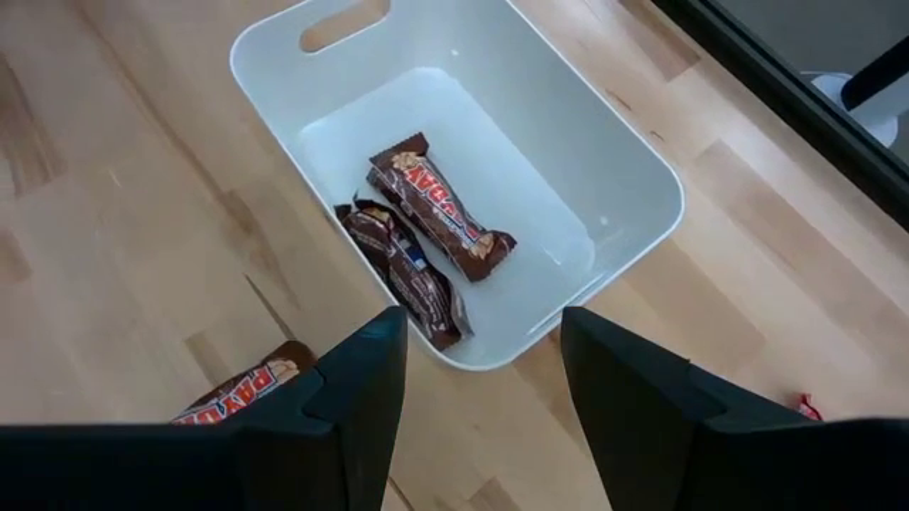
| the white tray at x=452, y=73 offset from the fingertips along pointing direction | 234 millimetres |
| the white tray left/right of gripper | Left |
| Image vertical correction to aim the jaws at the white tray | Up |
